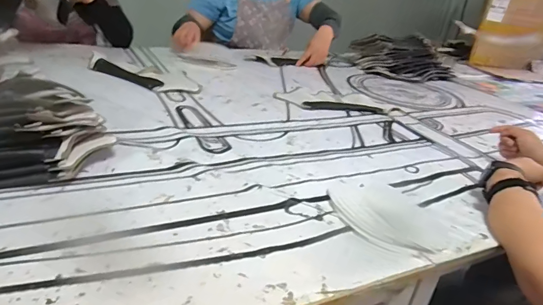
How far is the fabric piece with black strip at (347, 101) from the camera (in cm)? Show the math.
Opposite edges: (272, 95), (404, 111)
Actual span ≈ 36.7 cm
Span in pixels = √((404 − 272)² + (111 − 95)²) = 133 px
Focal length ≈ 400 px
Distance from the camera = focal length × actual span ÷ span in pixels = 400 × 36.7 ÷ 133 = 110.4 cm
